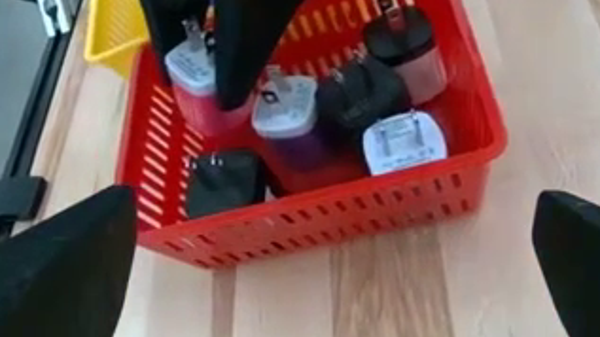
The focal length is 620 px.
Please tell me the depth of the red tray at [330, 216] as seen from the camera. Tell me briefly.
Measured from the camera, the red tray at [330, 216] is 23.6 cm away.
Please tell me the depth of the spot at pixel [309, 211] as seen from the camera. Tell me briefly.
Measured from the camera, the spot at pixel [309, 211] is 22.7 cm away.
Please tell me the depth of the spot at pixel [447, 42] as seen from the camera. Tell me briefly.
Measured from the camera, the spot at pixel [447, 42] is 25.7 cm away.
Please tell me the depth of the spot at pixel [398, 197] as seen from the camera. Tell me briefly.
Measured from the camera, the spot at pixel [398, 197] is 22.5 cm away.
Please tell me the depth of the spot at pixel [377, 258] as seen from the camera. Tell me briefly.
Measured from the camera, the spot at pixel [377, 258] is 25.9 cm away.
